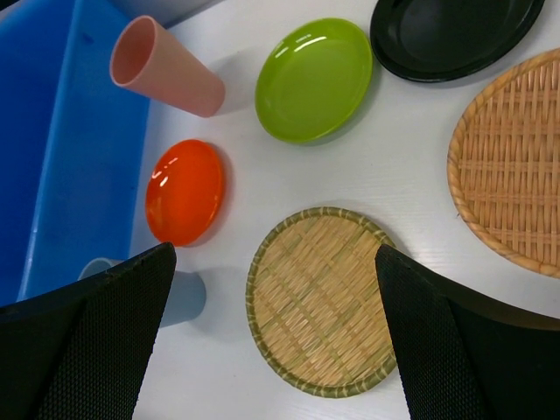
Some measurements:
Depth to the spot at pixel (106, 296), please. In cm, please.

9.3cm

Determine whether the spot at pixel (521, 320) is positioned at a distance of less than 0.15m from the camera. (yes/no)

yes

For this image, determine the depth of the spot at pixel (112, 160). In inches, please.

19.9in

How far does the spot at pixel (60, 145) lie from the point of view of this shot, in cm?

43.1cm

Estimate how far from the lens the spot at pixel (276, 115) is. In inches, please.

16.5in

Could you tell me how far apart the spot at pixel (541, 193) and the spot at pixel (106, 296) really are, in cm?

29.7cm

